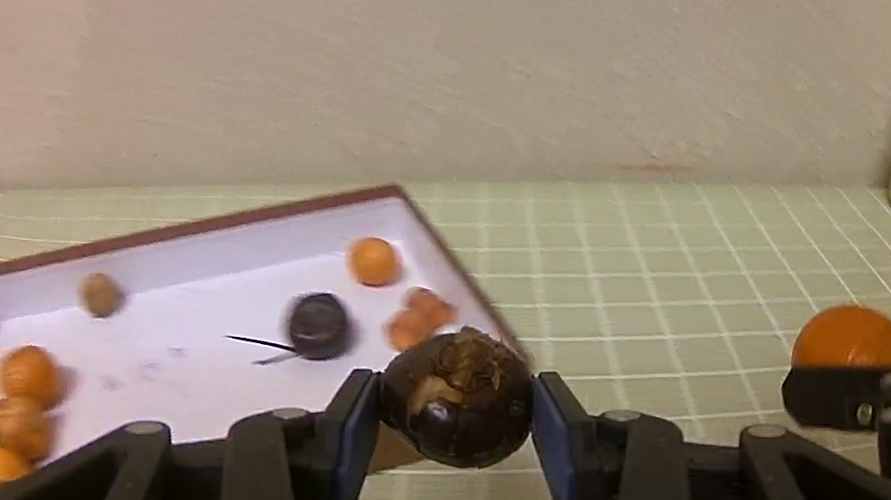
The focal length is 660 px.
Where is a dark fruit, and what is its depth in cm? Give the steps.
Position in the image: (457, 395)
Edges: (455, 332), (455, 466)
Apparent size = 466 - 332 = 134 px
Actual size ~ 3.1 cm
Distance from the camera = focal length * actual size / apparent size = 660 * 3.1 / 134 = 15.3 cm
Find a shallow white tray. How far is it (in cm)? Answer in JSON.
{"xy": [199, 282], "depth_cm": 44.3}
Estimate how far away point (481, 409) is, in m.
0.14
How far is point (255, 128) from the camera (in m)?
0.58
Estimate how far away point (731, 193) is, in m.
0.56
